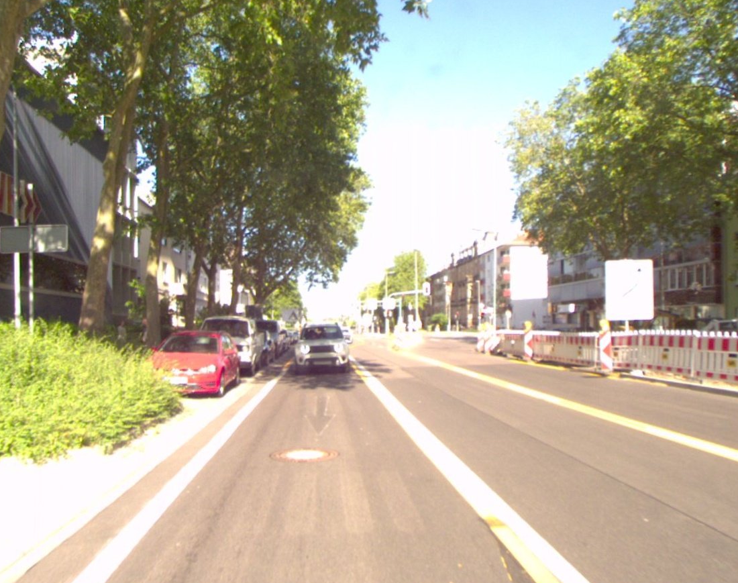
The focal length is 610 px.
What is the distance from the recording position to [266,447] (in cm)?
840

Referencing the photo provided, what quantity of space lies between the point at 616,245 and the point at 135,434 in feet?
160

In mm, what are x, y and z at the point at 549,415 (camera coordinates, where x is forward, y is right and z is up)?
(10812, 3069, -2180)

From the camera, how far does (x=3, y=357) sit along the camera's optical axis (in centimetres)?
784

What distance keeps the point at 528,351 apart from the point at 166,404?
16.2 metres

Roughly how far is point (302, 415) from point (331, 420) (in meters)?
0.92

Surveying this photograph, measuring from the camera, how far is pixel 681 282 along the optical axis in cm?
5599

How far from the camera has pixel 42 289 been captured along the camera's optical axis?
2566 centimetres

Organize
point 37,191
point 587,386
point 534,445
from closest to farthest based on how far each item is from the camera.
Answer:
point 534,445, point 587,386, point 37,191

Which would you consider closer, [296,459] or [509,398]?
[296,459]

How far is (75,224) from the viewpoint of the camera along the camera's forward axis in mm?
29362

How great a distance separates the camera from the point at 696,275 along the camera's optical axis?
52.5 metres

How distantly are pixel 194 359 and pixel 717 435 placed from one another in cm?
980

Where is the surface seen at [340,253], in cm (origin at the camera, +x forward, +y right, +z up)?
(5373, -284, 322)

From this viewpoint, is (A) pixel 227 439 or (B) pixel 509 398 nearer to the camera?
(A) pixel 227 439

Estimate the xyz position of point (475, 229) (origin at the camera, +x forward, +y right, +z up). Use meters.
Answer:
(30.94, 5.02, 2.97)

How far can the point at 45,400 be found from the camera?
758cm

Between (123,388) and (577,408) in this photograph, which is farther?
(577,408)

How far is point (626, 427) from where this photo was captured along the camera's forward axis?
31.1ft

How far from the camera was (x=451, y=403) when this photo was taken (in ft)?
41.6

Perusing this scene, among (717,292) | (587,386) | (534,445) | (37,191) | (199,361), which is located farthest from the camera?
(717,292)

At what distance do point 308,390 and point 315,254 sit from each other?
32.6 metres

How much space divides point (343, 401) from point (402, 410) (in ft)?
6.26
